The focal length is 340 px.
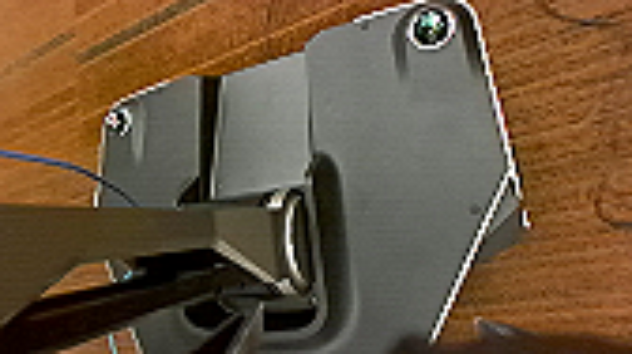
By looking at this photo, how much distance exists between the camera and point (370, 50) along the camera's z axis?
0.46 metres

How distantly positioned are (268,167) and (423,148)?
226mm

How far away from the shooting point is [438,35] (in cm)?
42.0

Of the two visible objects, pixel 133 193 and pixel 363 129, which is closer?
pixel 363 129

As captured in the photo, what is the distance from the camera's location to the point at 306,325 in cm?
38.9

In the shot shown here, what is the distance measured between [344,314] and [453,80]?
305 millimetres

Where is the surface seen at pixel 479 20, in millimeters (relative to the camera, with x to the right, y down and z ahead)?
(216, -206, 447)

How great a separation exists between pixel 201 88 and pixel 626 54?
0.60m

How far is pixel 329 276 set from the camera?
0.40m

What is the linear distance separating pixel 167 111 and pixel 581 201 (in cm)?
66.5

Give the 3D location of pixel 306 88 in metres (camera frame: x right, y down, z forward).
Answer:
(-0.013, -0.136, 0.522)

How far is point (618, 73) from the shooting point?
43.6 cm

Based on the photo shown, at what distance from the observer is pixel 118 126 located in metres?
0.60

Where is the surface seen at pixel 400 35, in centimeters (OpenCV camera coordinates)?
(11.1, -18.4, 44.3)

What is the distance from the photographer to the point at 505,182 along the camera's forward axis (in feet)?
1.20

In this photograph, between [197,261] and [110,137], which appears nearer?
[197,261]

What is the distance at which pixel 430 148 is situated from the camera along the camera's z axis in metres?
0.40

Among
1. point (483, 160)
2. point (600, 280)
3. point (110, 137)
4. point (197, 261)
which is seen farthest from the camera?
point (110, 137)

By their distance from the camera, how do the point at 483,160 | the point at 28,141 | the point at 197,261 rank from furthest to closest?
the point at 28,141, the point at 483,160, the point at 197,261

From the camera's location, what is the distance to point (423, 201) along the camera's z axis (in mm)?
389

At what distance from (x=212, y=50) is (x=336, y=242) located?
0.63 m

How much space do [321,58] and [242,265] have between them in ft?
1.00

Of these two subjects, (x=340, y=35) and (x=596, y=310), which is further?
(x=596, y=310)
